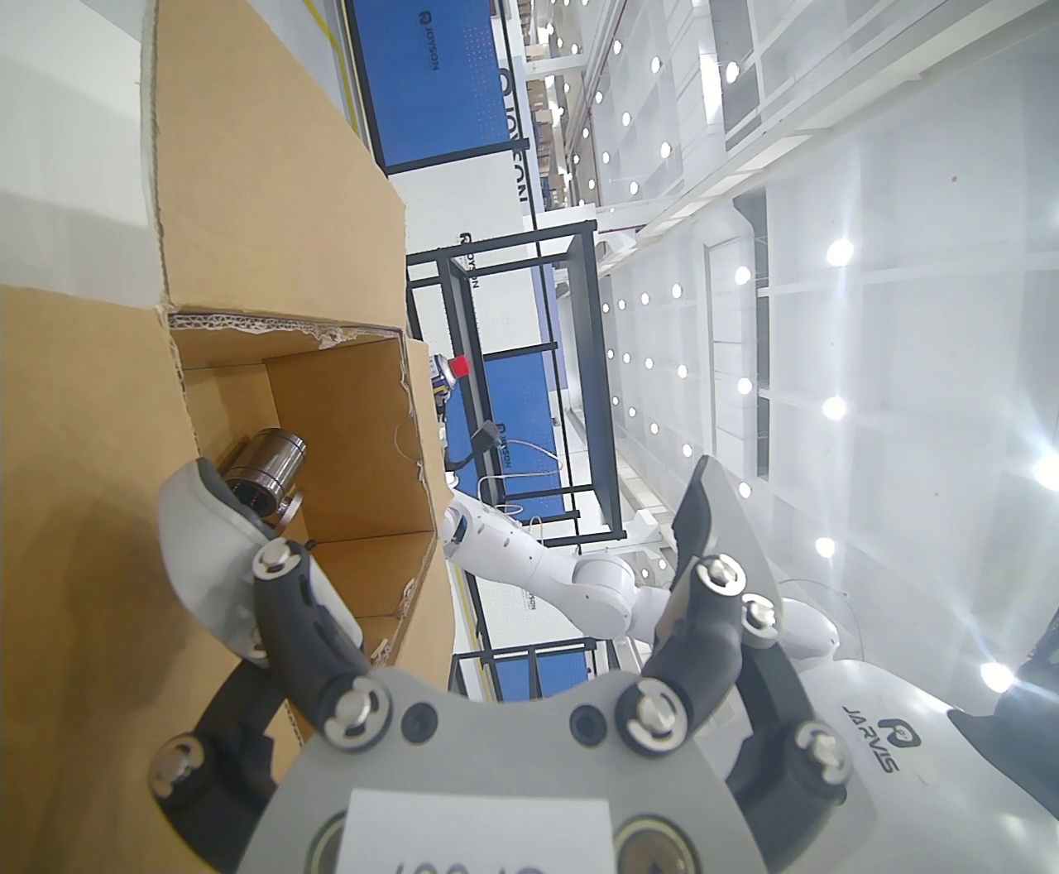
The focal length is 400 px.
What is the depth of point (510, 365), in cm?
313.5
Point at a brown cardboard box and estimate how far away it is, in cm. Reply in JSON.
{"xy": [277, 319], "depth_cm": 18.2}
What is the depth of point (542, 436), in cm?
331.5
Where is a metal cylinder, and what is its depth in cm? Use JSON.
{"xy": [262, 472], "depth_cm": 32.4}
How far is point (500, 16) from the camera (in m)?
2.48
